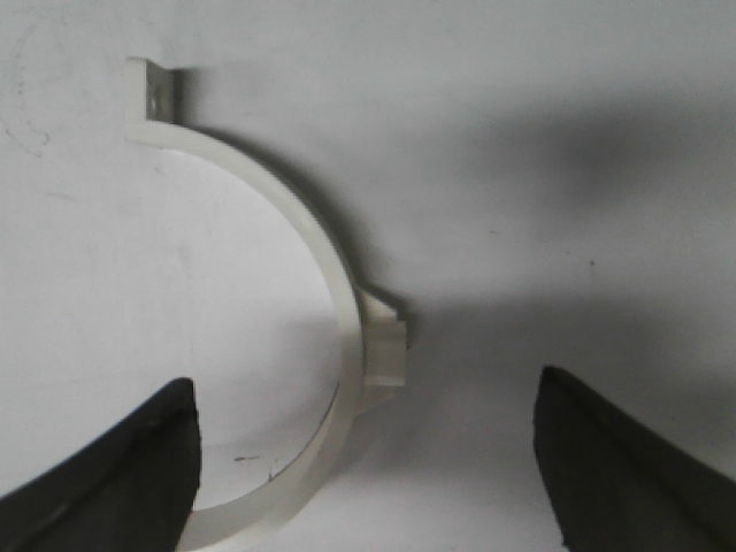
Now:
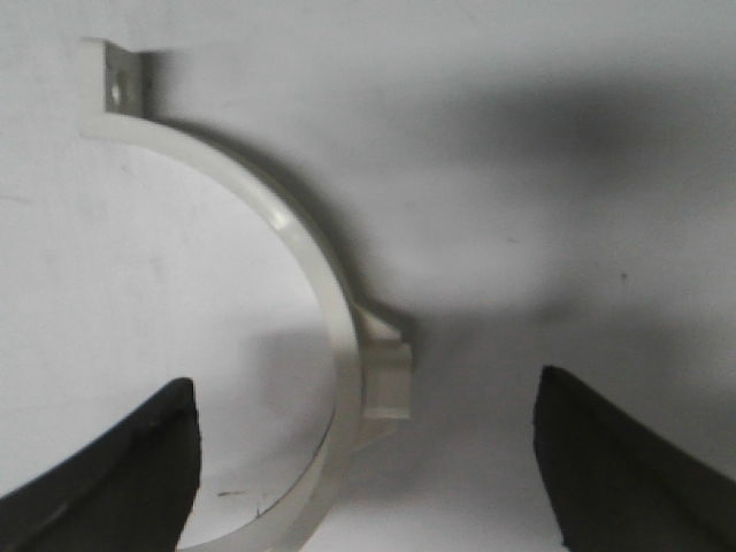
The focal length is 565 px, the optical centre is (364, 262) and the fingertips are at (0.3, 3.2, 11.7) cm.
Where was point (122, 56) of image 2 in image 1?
[158, 73]
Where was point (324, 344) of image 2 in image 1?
[332, 327]
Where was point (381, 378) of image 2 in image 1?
[379, 350]
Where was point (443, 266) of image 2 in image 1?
[435, 254]
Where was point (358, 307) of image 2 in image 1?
[359, 290]
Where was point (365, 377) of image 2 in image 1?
[365, 350]
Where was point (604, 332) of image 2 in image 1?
[586, 318]
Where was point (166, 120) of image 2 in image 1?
[197, 127]
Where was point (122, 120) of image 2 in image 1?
[160, 127]
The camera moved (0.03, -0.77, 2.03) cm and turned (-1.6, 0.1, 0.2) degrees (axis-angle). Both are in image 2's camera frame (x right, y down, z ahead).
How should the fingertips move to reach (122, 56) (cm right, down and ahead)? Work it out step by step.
Match in image 1: (158, 73)
Lens distortion: small
Corrected for the turn = (158, 73) rotated by (1.6, -0.1, -0.2) degrees = (154, 56)
Parallax in x = 154 - 122 = 32 px
Pixels from centre = 154 - 364 = -210 px
Depth = (focal length * move right - pixels from centre * move ahead) / parallax = (565 * 0.03 - (-210) * 2.03) / 32 = (16.95 - (-426.3)) / 32 = 443.25 / 32 = 13.9 cm
Right of the camera = (x - centre x) * depth / focal length = (122 - 364) * 13.9 / 565 = -6.0 cm
Down from the camera = (y - centre y) * depth / focal length = (56 - 262) * 13.9 / 565 = -5.1 cm
Offset = (right, down, depth) - fingertips = (-6.0, -5.1, 13.9) - (0.3, 3.2, 11.7) = (-6.3, -8.3, 2.2) cm
If I closed now, would that point be between the fingertips? no
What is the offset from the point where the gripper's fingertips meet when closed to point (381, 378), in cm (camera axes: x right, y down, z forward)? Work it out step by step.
Match in image 1: (379, 350)
Lens distortion: small
Corrected for the turn = (379, 350) rotated by (1.6, -0.1, -0.2) degrees = (378, 334)
Parallax in y = 334 - 378 = -44 px
Pixels from centre = 334 - 262 = 72 px
Depth = (focal length * move down - pixels from centre * move ahead) / parallax = (565 * (-0.77) - 72 * 2.03) / (-44) = (-435.05 - 146.16) / (-44) = -581.21 / (-44) = 13.2 cm
Right of the camera = (x - centre x) * depth / focal length = (381 - 364) * 13.2 / 565 = 0.4 cm
Down from the camera = (y - centre y) * depth / focal length = (378 - 262) * 13.2 / 565 = 2.7 cm
Offset = (right, down, depth) - fingertips = (0.4, 2.7, 13.2) - (0.3, 3.2, 11.7) = (0.1, -0.5, 1.5) cm
If I closed now, would that point be between the fingertips? no
